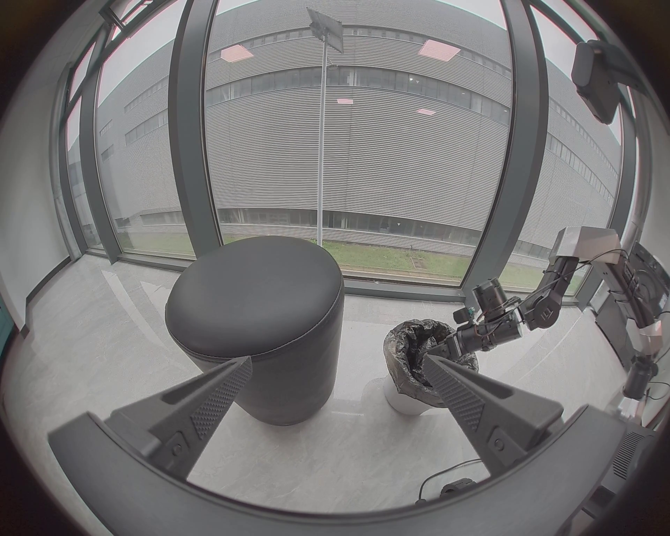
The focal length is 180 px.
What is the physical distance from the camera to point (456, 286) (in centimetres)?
82.9

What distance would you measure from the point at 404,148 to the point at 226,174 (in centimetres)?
71.5

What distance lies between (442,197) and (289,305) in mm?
705

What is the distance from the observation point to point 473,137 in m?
0.46

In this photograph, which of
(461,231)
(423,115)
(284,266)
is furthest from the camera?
(461,231)

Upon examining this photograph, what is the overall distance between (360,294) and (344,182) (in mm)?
520

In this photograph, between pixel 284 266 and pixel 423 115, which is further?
pixel 423 115

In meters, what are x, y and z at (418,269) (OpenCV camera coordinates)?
(0.429, -0.004, 0.878)

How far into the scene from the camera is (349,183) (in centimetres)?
64.4

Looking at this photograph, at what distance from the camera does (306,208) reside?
726 mm

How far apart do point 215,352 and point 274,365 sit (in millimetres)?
64

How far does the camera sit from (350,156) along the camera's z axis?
1.926 feet

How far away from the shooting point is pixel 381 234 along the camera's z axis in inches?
29.88

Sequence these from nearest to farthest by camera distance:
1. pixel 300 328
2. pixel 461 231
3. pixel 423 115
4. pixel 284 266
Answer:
pixel 300 328 < pixel 284 266 < pixel 423 115 < pixel 461 231

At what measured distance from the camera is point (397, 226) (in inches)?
28.59

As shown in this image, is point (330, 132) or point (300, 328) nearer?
point (300, 328)

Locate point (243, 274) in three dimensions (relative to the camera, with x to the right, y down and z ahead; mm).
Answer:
(-135, 7, 250)

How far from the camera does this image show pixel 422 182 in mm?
599

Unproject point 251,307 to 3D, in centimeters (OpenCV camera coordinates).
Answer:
(-9.9, 4.4, 20.2)

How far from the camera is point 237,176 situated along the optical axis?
651 millimetres

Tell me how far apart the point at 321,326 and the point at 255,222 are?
0.74 metres

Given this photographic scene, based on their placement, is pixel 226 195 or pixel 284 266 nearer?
pixel 284 266

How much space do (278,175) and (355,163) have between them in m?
0.30
